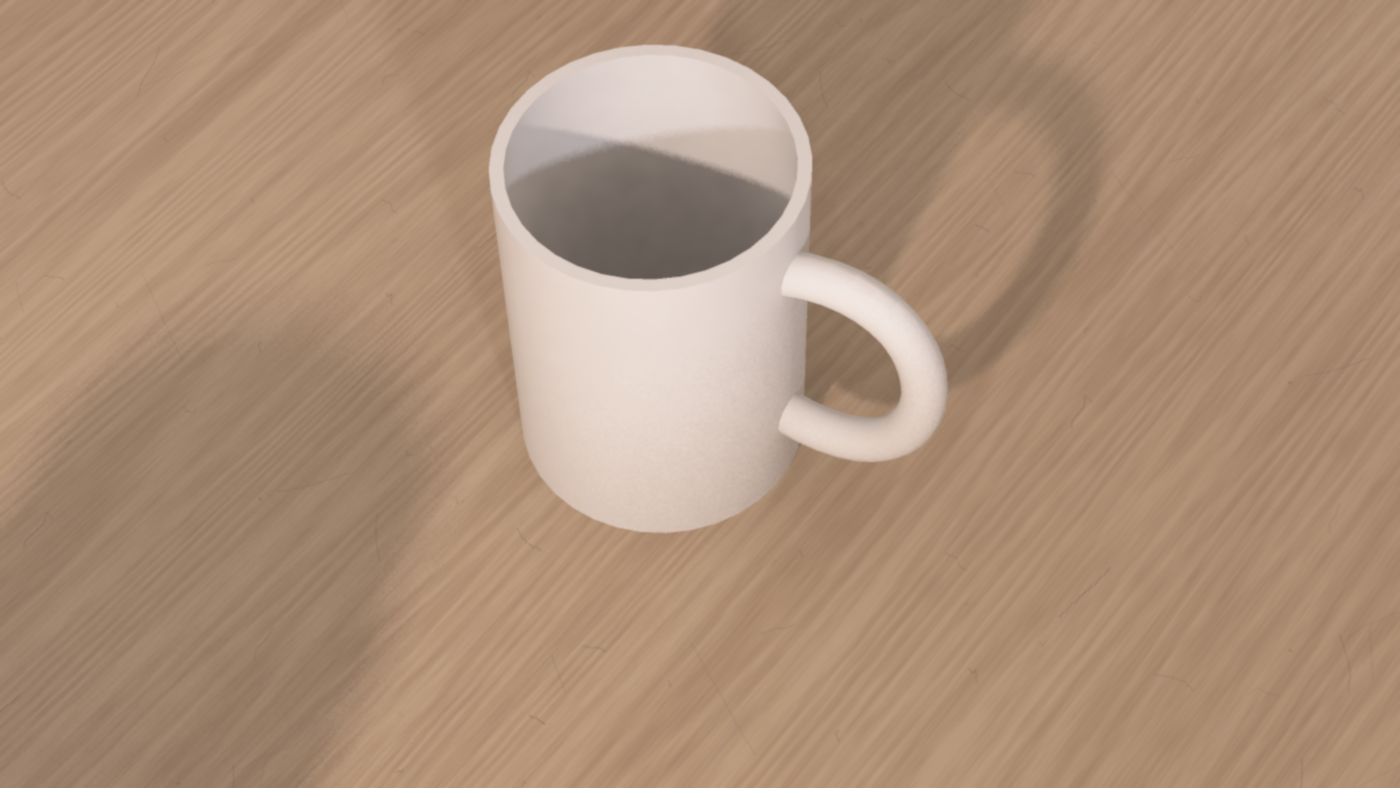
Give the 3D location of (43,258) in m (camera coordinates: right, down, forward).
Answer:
(-0.165, -0.034, 0.610)

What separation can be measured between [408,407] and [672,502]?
0.074m

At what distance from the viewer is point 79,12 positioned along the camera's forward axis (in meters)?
0.660

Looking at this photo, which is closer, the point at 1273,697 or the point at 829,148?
the point at 1273,697

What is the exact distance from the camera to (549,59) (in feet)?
2.122

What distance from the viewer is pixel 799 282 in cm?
50.4

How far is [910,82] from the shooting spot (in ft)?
2.100

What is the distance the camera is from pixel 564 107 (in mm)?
527

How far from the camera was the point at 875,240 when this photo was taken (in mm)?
610

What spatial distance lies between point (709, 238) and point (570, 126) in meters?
0.054

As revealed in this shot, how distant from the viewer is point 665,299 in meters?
0.489

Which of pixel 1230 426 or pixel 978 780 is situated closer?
pixel 978 780

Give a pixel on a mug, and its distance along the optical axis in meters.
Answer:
[695,350], 0.505 meters

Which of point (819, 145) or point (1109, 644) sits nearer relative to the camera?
point (1109, 644)

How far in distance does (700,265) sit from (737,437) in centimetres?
6.0

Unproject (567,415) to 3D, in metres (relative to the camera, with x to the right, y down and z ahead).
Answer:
(-0.029, 0.005, 0.533)

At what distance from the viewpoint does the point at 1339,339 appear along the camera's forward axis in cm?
59.0

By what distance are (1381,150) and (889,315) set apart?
0.189 m
